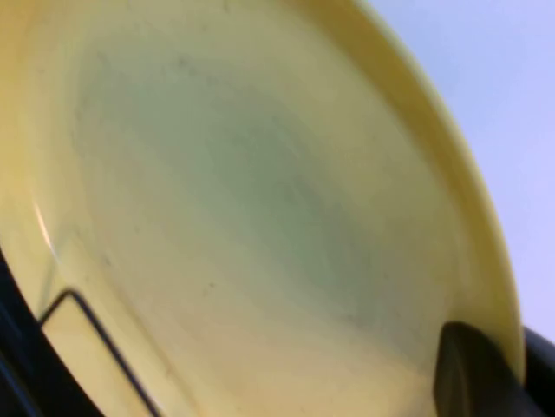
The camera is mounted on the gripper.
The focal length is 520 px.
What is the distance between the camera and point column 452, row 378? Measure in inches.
That's 4.0 in.
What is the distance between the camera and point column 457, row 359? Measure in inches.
That's 3.9 in.
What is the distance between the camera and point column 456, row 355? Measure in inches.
That's 4.0 in.
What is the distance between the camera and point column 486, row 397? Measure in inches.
That's 3.3 in.
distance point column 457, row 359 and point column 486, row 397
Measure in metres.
It comes to 0.016 m.
